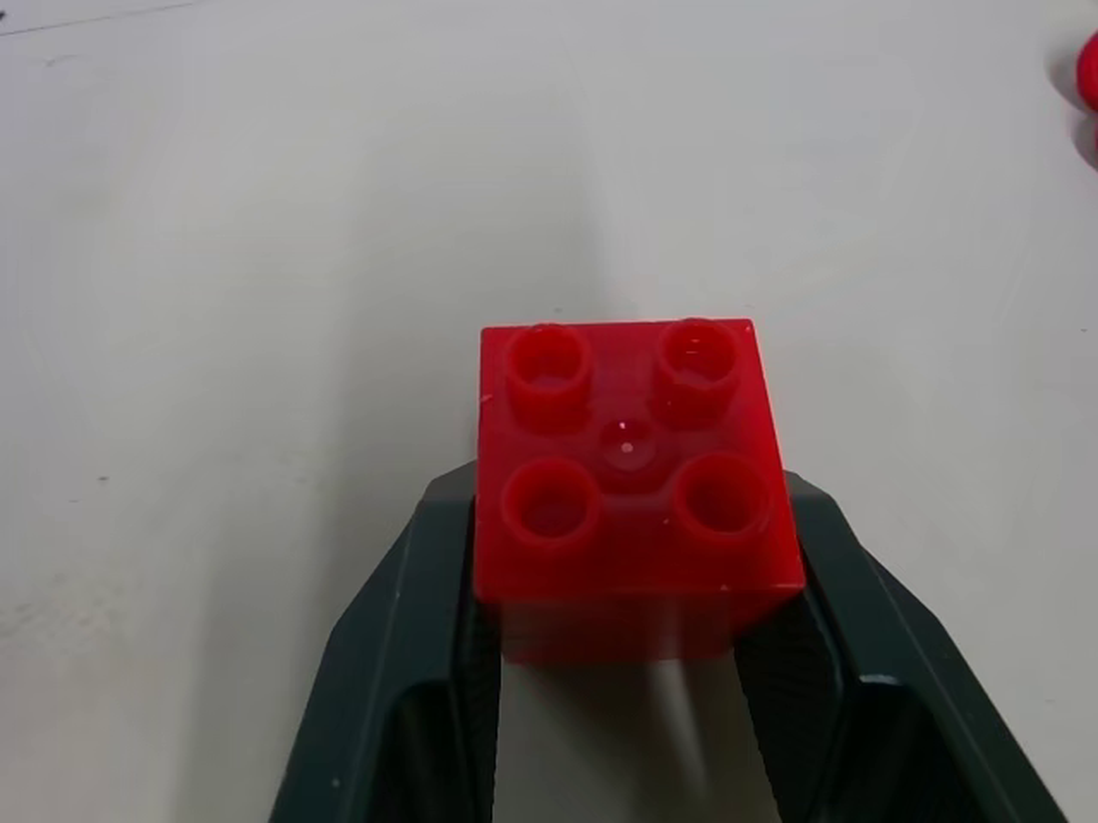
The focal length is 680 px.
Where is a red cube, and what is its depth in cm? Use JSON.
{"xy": [635, 539], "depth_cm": 6.5}
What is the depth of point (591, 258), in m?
0.13
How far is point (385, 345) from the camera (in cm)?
11.9
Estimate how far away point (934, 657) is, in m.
0.06
